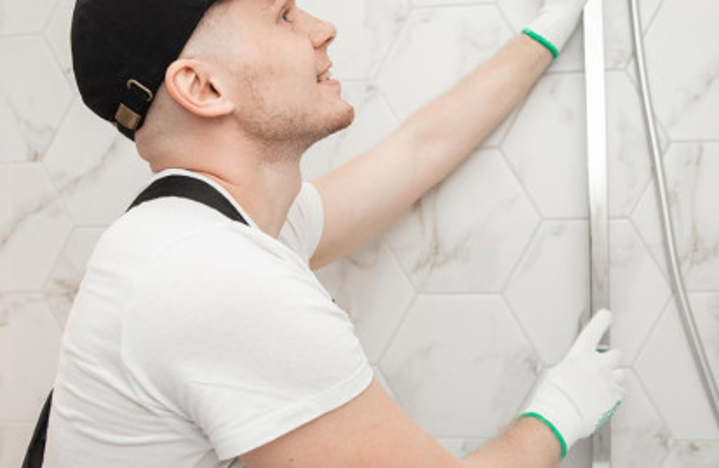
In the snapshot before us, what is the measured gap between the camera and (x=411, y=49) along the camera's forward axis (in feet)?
3.79

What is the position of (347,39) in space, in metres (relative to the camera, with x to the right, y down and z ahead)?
(-0.02, -0.32, 1.18)

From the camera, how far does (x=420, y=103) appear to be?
3.78 feet

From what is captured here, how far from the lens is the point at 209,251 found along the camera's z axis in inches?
29.3

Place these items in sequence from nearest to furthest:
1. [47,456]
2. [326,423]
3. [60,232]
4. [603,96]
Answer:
[326,423] < [47,456] < [603,96] < [60,232]

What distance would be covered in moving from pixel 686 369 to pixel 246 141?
0.73 metres

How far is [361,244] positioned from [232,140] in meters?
0.32

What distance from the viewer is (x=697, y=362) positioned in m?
1.05

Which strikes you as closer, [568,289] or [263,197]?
[263,197]

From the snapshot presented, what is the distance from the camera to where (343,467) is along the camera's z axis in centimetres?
72

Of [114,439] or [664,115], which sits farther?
[664,115]

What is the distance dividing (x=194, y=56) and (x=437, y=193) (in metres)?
0.45

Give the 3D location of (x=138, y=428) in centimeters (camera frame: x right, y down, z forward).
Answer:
(-24, 21, 78)

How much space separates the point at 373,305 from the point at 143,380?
1.65 feet

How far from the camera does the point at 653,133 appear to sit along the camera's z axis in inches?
41.4

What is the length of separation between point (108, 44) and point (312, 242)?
1.26 ft

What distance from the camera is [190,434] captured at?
2.56ft

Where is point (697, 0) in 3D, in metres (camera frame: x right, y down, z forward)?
(0.51, -0.35, 1.07)

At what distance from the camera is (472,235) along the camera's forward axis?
1.14 m

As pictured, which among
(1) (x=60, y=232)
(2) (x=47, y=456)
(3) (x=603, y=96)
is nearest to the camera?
(2) (x=47, y=456)

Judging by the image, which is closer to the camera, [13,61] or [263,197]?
[263,197]

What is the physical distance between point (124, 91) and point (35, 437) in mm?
462

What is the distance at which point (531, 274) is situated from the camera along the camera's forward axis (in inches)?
44.0
